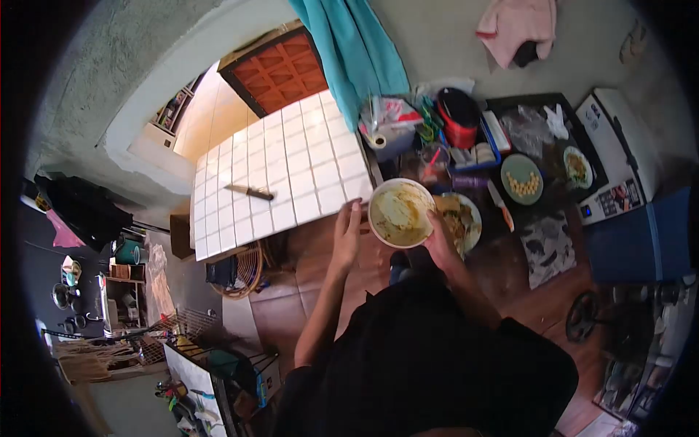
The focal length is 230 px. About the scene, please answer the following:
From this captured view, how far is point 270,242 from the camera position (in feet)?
5.00

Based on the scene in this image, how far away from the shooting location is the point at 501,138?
0.76 metres

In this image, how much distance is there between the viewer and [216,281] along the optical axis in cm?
121.6

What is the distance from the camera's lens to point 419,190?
0.48 m

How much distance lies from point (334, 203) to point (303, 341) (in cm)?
39.3

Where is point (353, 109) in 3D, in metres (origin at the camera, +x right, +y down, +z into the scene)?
(-0.032, -0.340, 0.631)

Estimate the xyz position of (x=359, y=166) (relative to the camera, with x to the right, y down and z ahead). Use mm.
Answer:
(-14, -161, 661)

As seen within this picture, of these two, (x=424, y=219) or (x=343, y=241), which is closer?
(x=343, y=241)

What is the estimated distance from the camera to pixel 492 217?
102.1 cm

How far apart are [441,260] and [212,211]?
82.6cm

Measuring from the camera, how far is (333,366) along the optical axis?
1.20 meters

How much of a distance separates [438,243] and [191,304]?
2.52 m

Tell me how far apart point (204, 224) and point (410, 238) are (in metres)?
0.78

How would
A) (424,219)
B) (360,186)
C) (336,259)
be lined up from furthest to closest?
1. (360,186)
2. (424,219)
3. (336,259)

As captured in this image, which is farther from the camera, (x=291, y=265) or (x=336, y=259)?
(x=291, y=265)

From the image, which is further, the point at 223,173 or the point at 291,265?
the point at 291,265

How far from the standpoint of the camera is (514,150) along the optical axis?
76.0 cm

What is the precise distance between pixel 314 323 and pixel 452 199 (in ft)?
1.98

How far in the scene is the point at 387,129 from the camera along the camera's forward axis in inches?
26.45

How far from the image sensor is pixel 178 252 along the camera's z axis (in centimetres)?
96.2

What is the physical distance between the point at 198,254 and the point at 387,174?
0.83 m

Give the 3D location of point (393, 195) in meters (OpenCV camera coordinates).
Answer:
(0.068, -0.056, 0.513)

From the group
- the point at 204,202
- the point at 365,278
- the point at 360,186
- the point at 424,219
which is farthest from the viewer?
the point at 365,278
